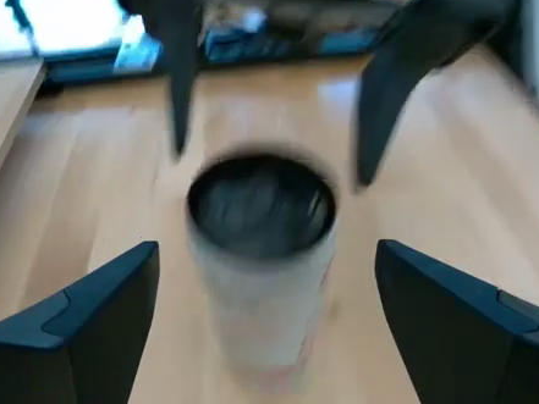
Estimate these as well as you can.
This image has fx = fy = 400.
Input: How far am I from the can seen at (264,261), measured at the fingertips?
Output: 3.6 cm
